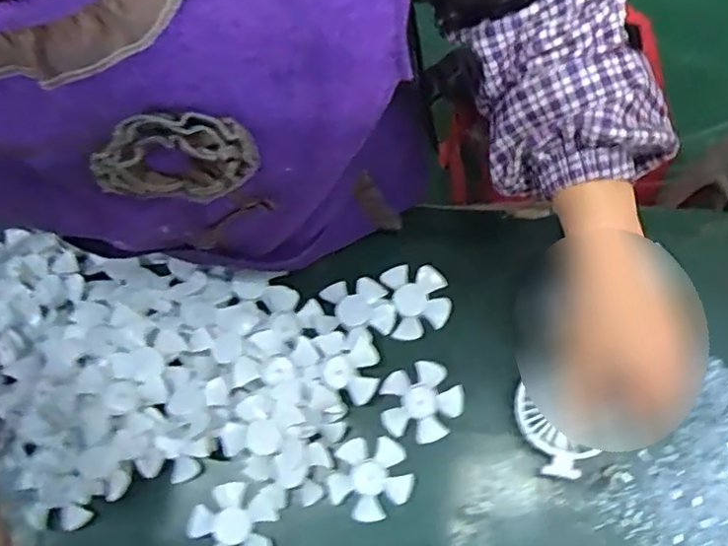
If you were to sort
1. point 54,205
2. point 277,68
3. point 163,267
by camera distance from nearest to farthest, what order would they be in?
point 277,68 < point 54,205 < point 163,267

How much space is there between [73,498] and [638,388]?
479 millimetres

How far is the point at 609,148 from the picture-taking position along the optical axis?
383 mm

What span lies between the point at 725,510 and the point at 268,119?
47.8 cm

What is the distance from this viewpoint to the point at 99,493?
57.2cm

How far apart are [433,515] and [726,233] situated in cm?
39.8

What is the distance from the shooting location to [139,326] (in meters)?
0.601

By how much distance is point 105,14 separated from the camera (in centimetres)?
24.9

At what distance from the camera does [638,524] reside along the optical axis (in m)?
0.503

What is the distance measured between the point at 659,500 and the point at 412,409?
22.9 cm

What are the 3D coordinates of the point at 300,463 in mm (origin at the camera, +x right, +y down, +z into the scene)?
(-54, 166, 547)

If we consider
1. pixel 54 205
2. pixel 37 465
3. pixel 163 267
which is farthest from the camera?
pixel 163 267

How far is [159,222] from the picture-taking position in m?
0.435

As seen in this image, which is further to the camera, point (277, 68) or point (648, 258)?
point (648, 258)

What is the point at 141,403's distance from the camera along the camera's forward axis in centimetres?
57.9

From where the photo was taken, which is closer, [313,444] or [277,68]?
[277,68]

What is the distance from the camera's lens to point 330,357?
0.576 meters

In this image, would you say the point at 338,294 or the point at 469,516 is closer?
the point at 469,516

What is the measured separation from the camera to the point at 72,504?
1.866ft

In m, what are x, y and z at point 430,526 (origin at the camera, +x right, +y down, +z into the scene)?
(0.058, 0.221, 0.530)

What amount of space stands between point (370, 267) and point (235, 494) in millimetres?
241

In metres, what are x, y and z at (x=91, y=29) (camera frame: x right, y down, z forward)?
(-0.095, -0.085, 0.251)

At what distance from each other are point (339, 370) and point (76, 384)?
0.225 metres
